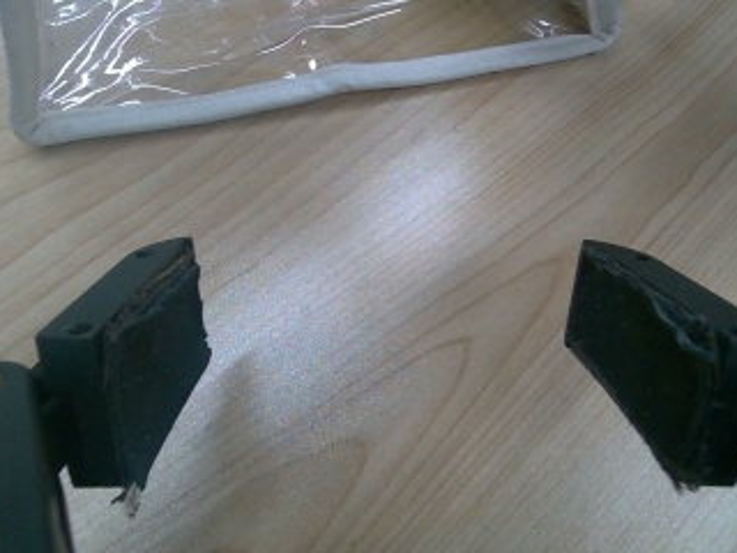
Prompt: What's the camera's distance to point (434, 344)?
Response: 5.3 inches

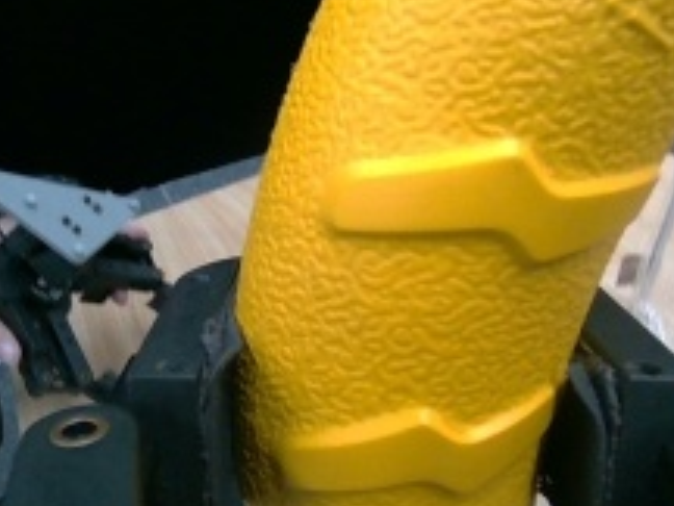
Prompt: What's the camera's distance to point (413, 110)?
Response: 2.4 inches

